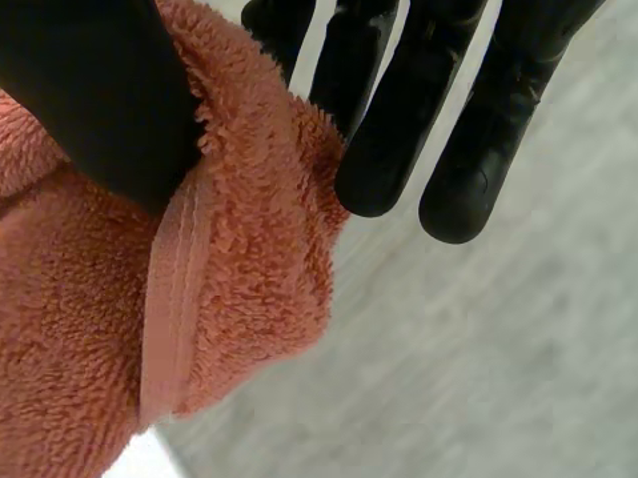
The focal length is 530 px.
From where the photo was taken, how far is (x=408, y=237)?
59.5 cm

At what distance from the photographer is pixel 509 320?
0.540m

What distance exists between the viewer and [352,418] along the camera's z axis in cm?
57.3

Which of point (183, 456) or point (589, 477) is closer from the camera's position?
point (589, 477)

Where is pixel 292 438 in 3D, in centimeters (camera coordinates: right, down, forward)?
(-3.0, 22.4, 59.2)

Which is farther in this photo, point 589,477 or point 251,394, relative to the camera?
point 251,394

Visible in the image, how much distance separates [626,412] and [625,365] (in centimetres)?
4.1

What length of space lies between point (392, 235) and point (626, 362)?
0.838 feet

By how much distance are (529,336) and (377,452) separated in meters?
0.196

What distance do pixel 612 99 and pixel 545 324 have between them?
0.797ft

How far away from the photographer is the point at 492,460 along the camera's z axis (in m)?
0.518

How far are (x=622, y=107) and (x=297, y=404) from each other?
0.467 meters

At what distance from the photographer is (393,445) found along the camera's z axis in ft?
1.813

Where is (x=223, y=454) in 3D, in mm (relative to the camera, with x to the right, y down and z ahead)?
(-113, 254, 616)

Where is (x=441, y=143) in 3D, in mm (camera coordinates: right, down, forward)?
(139, -110, 605)

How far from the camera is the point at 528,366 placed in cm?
52.5

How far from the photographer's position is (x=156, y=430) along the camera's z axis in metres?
0.652

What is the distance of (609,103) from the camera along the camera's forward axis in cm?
55.0

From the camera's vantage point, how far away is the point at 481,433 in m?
0.527

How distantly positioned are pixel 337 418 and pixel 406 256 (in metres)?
0.194
